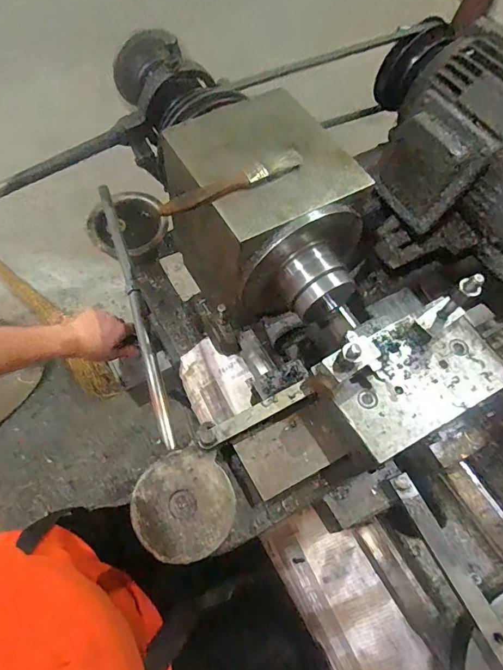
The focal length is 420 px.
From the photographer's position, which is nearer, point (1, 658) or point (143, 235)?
point (1, 658)

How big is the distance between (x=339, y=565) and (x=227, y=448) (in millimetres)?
215

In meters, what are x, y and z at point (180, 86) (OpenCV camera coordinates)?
(-0.096, -0.319, 0.547)

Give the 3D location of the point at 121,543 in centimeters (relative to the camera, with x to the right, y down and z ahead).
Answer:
(-20.1, 31.5, 60.7)

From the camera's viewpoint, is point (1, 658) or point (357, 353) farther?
point (357, 353)

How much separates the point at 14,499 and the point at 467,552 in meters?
1.21

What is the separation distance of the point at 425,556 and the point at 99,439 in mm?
1089

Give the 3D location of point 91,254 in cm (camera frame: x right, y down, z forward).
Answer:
(-63.7, -31.4, 159.7)

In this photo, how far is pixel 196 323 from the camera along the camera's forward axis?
698 mm

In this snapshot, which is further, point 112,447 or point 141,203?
point 112,447

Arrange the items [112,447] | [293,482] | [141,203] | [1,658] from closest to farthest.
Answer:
1. [1,658]
2. [293,482]
3. [141,203]
4. [112,447]

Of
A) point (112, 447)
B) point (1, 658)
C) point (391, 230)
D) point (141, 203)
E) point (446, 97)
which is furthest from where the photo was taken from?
point (112, 447)

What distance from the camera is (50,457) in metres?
1.26

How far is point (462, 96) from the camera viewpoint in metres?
0.58

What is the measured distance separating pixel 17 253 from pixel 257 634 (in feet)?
5.65

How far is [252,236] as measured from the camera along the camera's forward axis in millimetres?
396

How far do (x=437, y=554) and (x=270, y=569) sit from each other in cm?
27.2

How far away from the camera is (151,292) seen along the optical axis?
725 mm

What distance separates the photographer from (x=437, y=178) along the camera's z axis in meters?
0.57

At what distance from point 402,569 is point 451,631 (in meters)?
0.08

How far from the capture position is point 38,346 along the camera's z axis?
506 mm

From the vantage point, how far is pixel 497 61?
1.909 ft

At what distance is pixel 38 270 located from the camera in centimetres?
155.9
